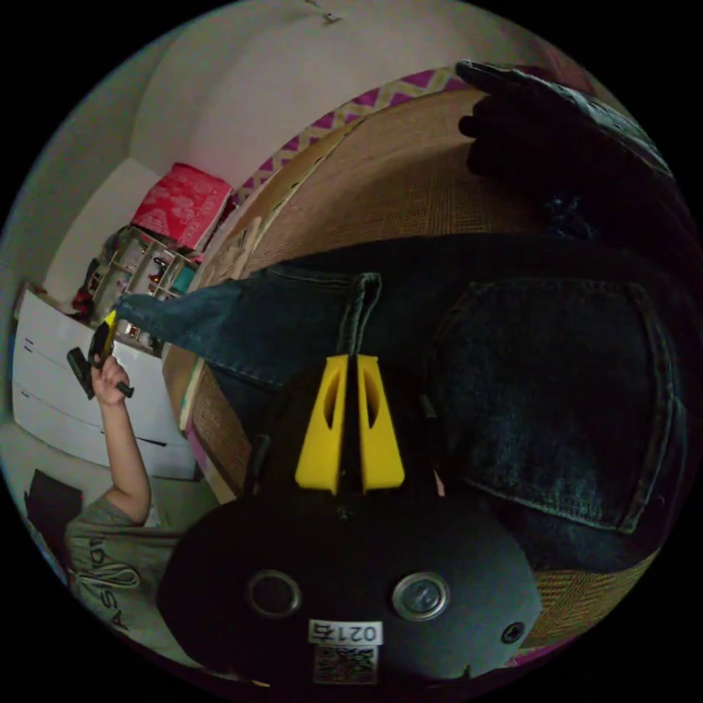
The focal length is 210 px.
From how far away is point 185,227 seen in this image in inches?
76.99

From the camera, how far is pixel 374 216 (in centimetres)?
35.6

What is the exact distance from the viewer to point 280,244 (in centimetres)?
56.5

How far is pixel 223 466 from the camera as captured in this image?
38.9cm

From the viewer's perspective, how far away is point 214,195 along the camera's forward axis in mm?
2018

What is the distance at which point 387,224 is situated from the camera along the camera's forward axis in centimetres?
32.6

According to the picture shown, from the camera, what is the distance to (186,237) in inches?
79.40

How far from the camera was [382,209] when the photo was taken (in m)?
0.352

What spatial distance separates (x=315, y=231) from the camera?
0.469 metres
